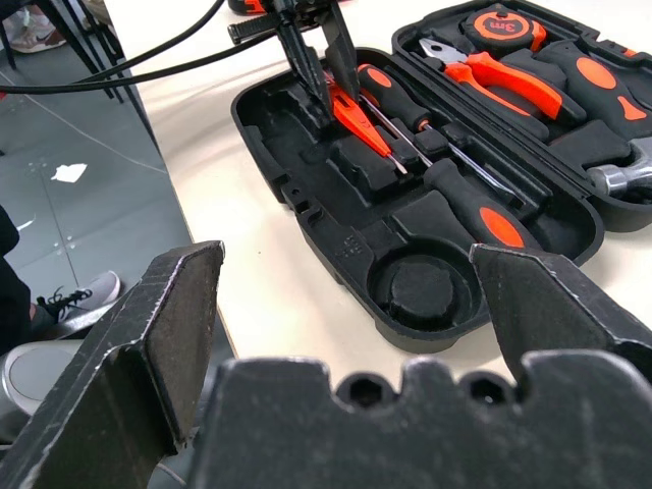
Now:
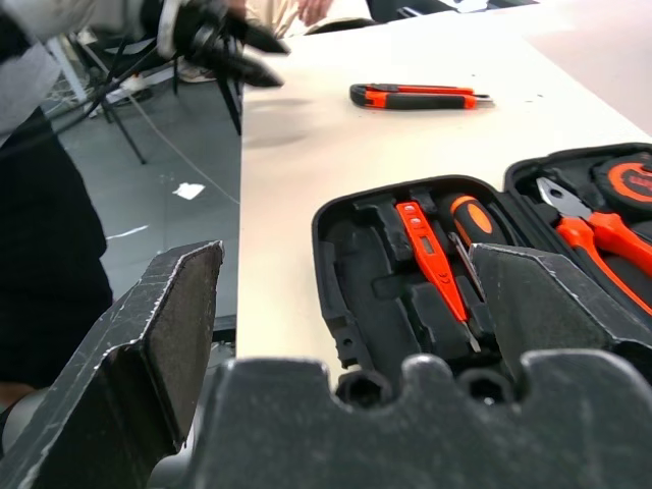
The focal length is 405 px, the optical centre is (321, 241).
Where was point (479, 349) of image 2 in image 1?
[405, 172]
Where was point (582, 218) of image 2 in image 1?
[460, 61]
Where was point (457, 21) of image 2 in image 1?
out of view
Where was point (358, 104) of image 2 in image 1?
[238, 12]
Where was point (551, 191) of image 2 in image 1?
[432, 47]
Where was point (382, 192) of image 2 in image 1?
[288, 74]
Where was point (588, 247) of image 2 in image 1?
[470, 80]
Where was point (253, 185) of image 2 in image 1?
[156, 103]
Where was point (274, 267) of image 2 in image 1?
[204, 165]
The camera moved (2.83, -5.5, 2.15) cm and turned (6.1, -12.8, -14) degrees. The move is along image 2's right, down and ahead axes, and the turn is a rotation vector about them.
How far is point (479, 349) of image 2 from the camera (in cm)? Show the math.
Same point in image 1: (405, 172)
Lens distortion: small
Corrected for the turn = (405, 172) rotated by (-6.1, 12.8, 14) degrees = (514, 247)
Shift in y = 247 - 349 = -102 px
Pixels from centre = 247 - 241 = 6 px
Depth = (focal length × move down - pixels from centre × move ahead) / shift = (405 × (-5.5) - 6 × 2.15) / (-102) = (-2227.5 - 12.9) / (-102) = -2240.4 / (-102) = 22.0 cm
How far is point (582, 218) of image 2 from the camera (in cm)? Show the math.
Same point in image 1: (460, 61)
Lens distortion: small
Corrected for the turn = (460, 61) rotated by (-6.1, 12.8, 14) degrees = (602, 145)
Shift in y = 145 - 218 = -73 px
Pixels from centre = 145 - 241 = -96 px
Depth = (focal length × move down - pixels from centre × move ahead) / shift = (405 × (-5.5) - (-96) × 2.15) / (-73) = (-2227.5 - (-206.4)) / (-73) = -2021.1 / (-73) = 27.7 cm
